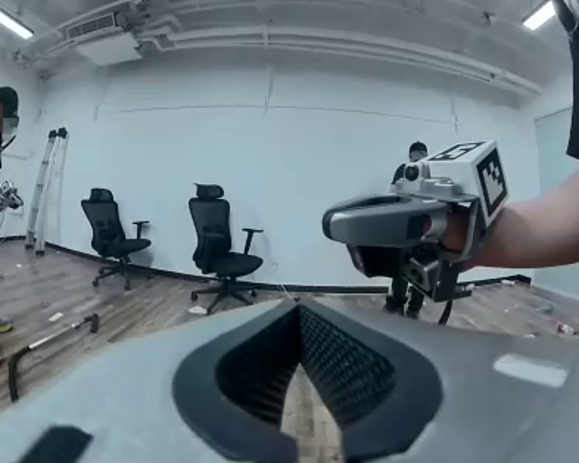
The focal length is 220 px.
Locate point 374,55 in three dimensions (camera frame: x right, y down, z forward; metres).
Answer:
(0.992, -1.976, 1.947)

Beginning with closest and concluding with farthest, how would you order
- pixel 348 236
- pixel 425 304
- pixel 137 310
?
pixel 348 236, pixel 137 310, pixel 425 304

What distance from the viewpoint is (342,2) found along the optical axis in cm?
170.1

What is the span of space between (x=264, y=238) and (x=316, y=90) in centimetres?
192.8

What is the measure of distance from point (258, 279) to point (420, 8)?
3.927 metres

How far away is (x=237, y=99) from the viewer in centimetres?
242.5

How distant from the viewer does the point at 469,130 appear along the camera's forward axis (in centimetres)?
234.3

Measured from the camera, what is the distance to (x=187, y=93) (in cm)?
243.1

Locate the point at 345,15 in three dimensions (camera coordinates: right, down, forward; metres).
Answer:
(0.723, -2.698, 1.966)

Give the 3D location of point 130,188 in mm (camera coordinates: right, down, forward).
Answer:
(-2170, -526, 2609)

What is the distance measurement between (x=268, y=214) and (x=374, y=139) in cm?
157.3

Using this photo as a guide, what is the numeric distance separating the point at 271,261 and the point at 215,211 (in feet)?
2.882

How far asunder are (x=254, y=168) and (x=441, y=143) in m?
2.427

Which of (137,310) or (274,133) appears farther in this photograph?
(274,133)

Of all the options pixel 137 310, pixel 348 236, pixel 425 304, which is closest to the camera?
pixel 348 236

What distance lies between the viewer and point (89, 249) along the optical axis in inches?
109.68

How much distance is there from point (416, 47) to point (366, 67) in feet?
2.414

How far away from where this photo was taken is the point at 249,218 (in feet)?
8.517

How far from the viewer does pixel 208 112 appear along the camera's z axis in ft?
8.056

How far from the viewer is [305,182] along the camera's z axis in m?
2.517

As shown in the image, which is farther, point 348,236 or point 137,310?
point 137,310

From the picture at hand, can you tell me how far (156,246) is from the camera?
2.696m
